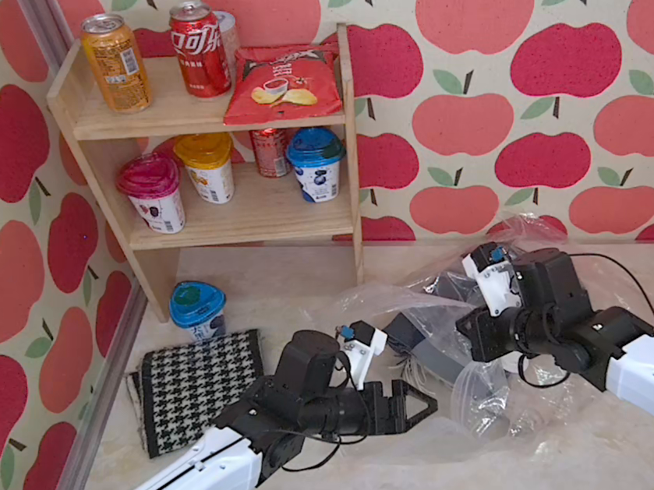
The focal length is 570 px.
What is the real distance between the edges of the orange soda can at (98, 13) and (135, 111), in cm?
12.4
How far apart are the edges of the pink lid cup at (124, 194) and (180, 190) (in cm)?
8.4
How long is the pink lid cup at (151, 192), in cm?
12.4
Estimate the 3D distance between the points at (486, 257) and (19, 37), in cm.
79.3
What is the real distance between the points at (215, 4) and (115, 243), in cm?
41.1
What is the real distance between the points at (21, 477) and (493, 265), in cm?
76.4
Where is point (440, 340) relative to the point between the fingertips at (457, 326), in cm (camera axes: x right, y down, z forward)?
-1.9, 2.6, 5.5
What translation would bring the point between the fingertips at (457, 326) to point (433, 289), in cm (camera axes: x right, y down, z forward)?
-2.7, -5.5, 9.8
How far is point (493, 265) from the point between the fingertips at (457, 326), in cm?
13.7
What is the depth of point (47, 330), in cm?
91.0
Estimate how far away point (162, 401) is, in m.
0.949
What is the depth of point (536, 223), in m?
1.207
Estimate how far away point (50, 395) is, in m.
0.892
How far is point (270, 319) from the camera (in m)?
1.116
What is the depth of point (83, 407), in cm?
103.2
